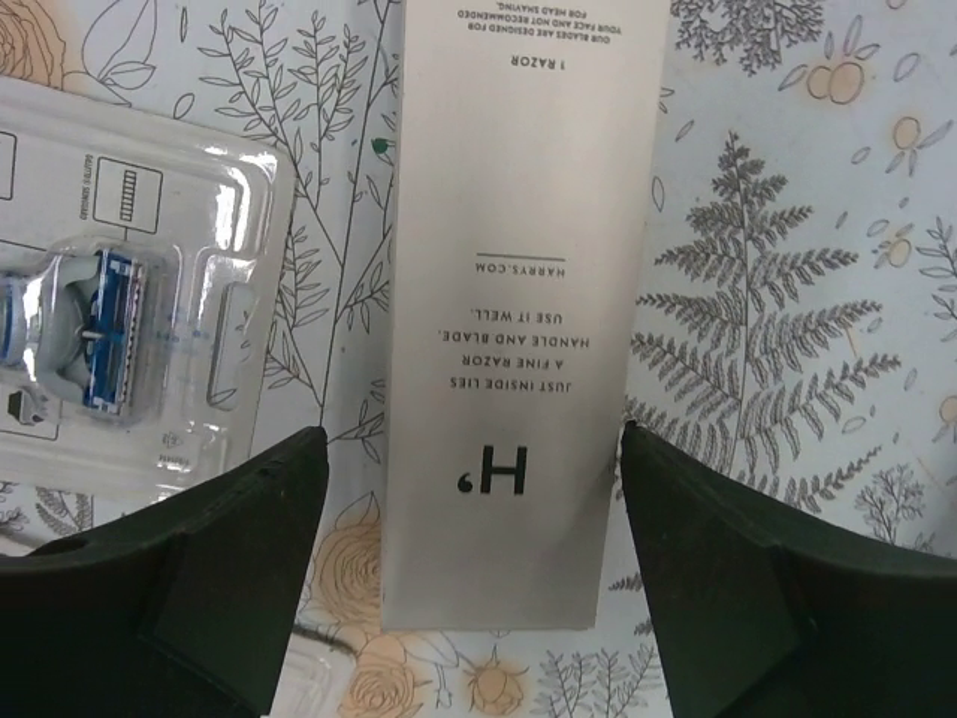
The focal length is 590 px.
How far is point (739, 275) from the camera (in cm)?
17.0
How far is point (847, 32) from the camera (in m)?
0.158
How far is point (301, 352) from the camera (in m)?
0.163
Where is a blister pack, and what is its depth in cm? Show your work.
Position in the image: (144, 223)
Edges: (88, 490), (151, 116)
Size in pixels = √((151 - 88)² + (490 - 116)²) = 379 px
Physical size ≈ 10.3 cm
Depth = focal length · physical size / size in pixels = 590 · 10.3 / 379 = 16.0 cm
